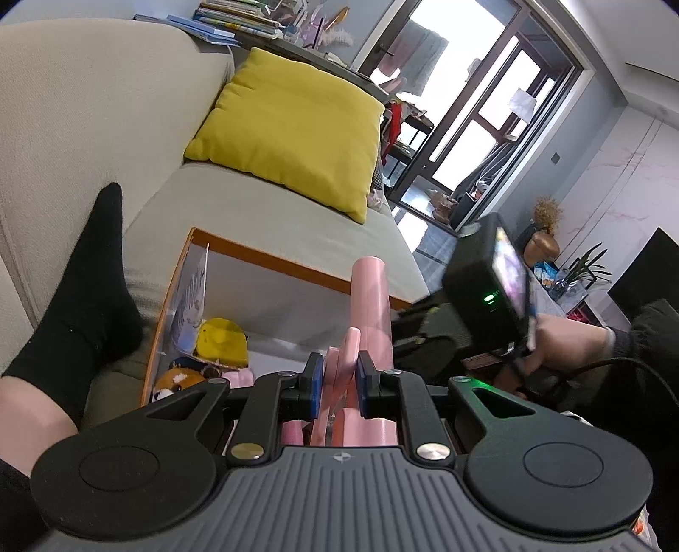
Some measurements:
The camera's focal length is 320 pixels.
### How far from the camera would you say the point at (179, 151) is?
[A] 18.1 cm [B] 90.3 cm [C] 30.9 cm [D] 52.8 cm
[D]

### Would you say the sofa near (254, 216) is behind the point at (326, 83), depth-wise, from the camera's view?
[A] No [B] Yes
[A]

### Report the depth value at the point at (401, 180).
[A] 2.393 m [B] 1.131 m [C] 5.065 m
[A]

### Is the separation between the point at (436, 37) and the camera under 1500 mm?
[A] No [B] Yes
[A]

